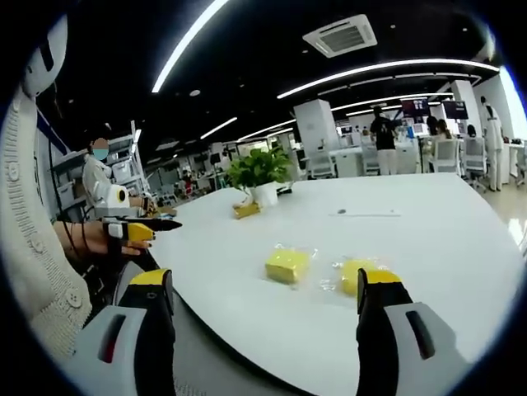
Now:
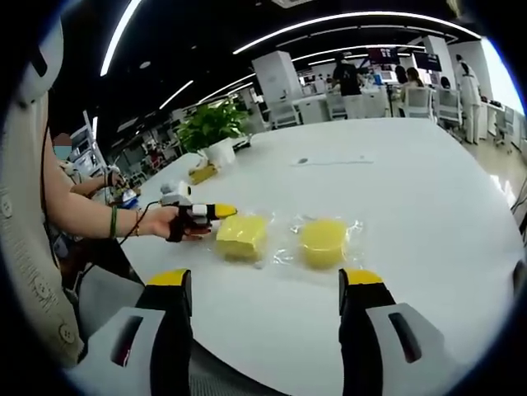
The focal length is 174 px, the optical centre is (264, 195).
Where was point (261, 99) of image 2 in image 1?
[299, 146]
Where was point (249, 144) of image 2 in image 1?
[290, 190]
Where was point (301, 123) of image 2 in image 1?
[337, 175]
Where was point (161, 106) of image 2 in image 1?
[203, 136]
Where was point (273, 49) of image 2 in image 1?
[315, 98]
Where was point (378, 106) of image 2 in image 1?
[410, 160]
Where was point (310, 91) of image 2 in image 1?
[347, 143]
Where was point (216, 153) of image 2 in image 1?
[261, 194]
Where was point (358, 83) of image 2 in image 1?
[393, 137]
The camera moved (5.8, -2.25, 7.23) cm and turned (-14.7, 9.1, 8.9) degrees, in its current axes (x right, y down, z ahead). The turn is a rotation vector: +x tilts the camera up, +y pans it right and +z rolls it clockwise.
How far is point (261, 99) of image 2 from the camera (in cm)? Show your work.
In image 1: (299, 146)
Lens distortion: too large to triangulate
Depth ≈ 489.3 cm
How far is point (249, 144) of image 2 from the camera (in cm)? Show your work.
In image 1: (290, 190)
Lens distortion: small
Corrected for the turn = (290, 190) rotated by (14.7, -9.1, -8.9) degrees = (258, 142)
Shift in x = 258 - 249 = 9 px, too small to triangulate
Depth ≈ 103.0 cm
